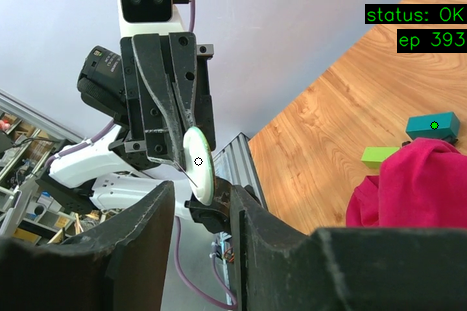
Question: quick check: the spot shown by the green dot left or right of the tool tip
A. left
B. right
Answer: B.

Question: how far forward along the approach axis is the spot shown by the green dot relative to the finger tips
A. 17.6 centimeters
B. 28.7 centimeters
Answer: A.

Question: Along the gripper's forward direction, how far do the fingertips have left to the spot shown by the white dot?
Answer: 0.9 centimeters

